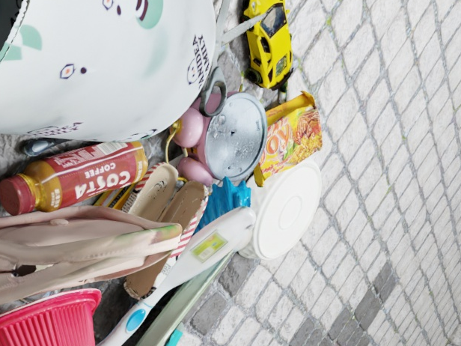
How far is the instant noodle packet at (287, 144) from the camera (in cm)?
102.9
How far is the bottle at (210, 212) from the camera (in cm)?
96.9
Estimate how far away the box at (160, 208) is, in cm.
82.9
